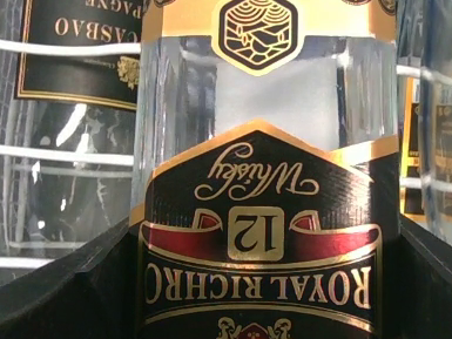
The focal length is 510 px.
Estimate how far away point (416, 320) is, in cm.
10.7
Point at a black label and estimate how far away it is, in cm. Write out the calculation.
Pixel: (263, 222)
Edge pixels: (139, 275), (380, 278)
Size in pixels = √((380 − 139)² + (278 − 275)²) = 241 px
Real size ≈ 5.2 cm
Distance from the camera = focal length × real size / size in pixels = 510 × 5.2 / 241 = 11.0 cm
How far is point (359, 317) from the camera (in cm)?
10.6
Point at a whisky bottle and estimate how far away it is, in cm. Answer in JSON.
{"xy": [59, 99], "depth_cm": 20.9}
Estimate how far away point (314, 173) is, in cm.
10.8
